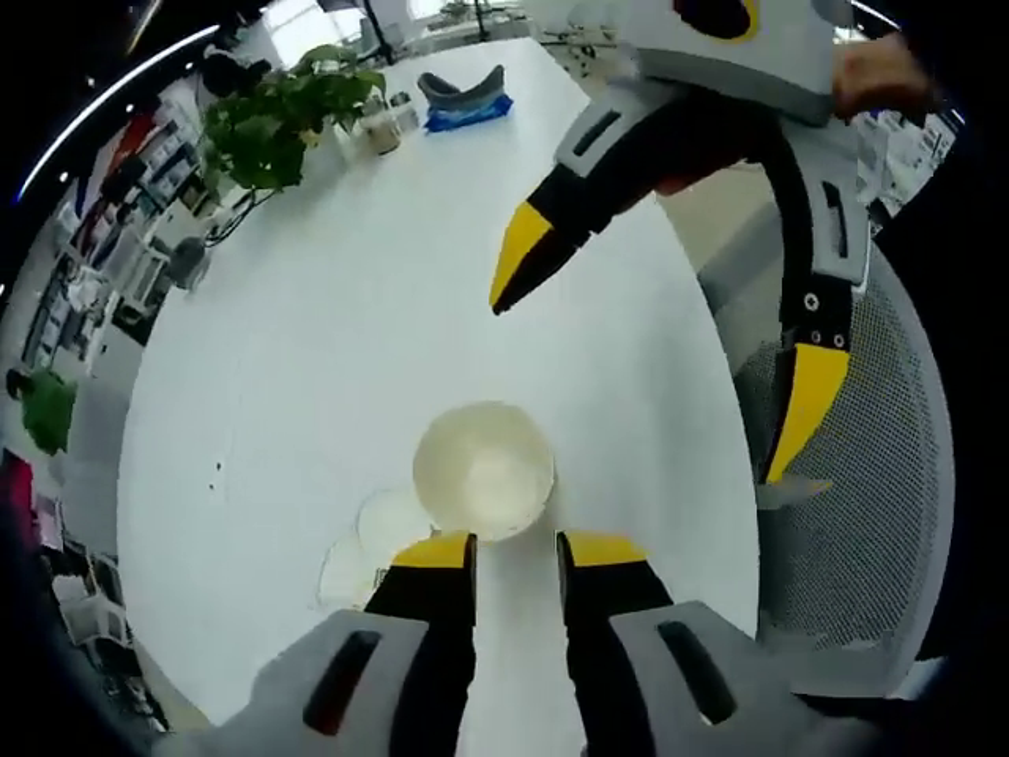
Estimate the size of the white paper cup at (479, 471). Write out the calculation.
Actual size ≈ 7.3 cm
Opposite edges: (413, 471), (554, 471)
Size in pixels = 554 − 413 = 141 px
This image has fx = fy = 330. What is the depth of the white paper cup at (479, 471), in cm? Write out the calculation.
Depth = focal length × actual size ÷ size in pixels = 330 × 7.3 ÷ 141 = 17.1 cm
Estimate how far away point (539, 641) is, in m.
0.203
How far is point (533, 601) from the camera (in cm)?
21.9
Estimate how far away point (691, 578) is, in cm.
20.5
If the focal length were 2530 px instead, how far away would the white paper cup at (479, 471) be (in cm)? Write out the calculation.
Depth = focal length × actual size ÷ size in pixels = 2530 × 7.3 ÷ 141 = 131.0 cm
